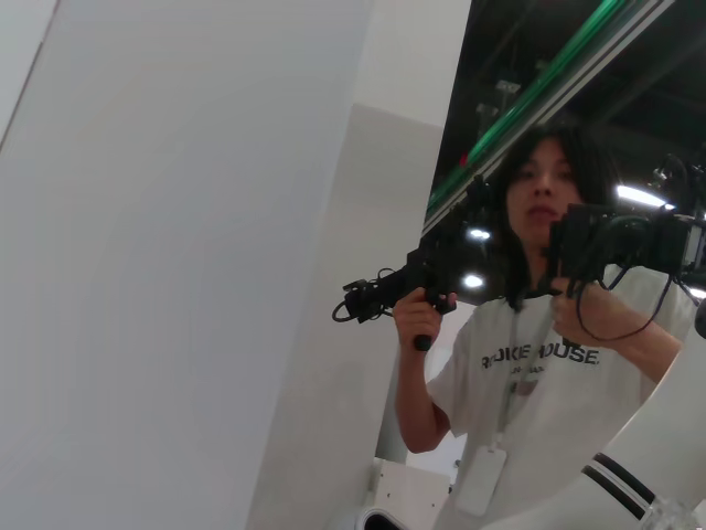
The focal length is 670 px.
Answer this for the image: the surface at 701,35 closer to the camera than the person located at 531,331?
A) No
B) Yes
A)
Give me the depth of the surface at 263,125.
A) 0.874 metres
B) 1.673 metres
A)
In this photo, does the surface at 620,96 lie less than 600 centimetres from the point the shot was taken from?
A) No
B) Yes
B)
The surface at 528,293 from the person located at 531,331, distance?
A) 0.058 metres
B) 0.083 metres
B)
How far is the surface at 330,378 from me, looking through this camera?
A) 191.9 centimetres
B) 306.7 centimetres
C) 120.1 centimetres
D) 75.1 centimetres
A)
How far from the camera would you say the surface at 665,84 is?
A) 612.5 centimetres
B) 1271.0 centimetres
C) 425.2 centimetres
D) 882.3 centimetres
C)
